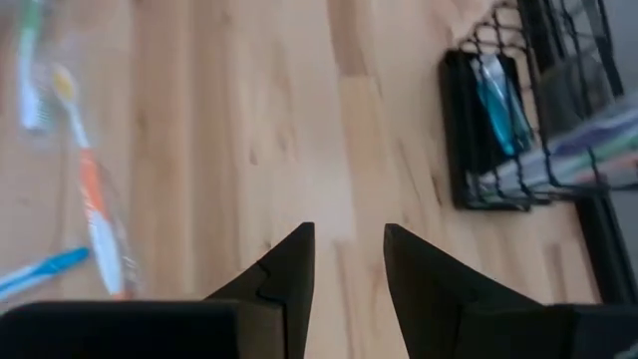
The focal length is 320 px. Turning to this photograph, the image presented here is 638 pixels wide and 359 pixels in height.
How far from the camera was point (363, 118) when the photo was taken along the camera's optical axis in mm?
295

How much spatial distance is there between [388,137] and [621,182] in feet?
0.545

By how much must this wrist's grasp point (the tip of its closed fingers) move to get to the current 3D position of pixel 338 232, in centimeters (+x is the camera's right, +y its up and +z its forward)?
(0.5, -2.4, 15.9)

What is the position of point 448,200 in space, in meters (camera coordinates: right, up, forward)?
(0.117, -0.018, 0.293)

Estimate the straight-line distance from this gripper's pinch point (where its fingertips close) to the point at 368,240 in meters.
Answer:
0.168

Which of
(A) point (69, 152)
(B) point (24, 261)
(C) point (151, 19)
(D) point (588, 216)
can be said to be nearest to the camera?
(B) point (24, 261)

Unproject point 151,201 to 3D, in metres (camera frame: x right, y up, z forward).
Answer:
(-0.128, -0.016, 0.245)

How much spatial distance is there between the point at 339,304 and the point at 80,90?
266 millimetres

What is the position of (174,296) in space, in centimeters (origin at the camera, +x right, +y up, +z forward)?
(-10.5, -8.4, 23.4)

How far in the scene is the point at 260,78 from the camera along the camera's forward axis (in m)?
0.285

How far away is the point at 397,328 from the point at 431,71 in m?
0.241

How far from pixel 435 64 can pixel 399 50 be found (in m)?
0.039

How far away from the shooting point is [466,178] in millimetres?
284

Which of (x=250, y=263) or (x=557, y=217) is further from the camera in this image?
(x=557, y=217)

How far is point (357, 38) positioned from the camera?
313 mm

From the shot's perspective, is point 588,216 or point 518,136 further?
point 588,216

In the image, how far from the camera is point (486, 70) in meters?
0.298

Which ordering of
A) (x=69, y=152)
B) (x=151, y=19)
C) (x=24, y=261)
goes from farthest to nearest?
(x=151, y=19)
(x=69, y=152)
(x=24, y=261)

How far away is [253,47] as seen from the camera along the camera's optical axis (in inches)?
11.43

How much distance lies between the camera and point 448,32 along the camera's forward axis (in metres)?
0.336

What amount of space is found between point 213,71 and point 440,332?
0.272 m

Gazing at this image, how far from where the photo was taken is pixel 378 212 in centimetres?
27.8

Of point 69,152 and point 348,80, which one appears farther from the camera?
point 348,80

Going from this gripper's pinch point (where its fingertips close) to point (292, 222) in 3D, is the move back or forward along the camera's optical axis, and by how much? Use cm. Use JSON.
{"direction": "forward", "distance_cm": 15.3}

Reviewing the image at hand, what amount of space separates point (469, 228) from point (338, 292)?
0.133 meters

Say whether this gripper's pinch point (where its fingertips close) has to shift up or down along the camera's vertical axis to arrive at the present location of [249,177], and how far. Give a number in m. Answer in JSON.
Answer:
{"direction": "up", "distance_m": 0.022}

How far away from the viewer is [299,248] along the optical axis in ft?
0.273
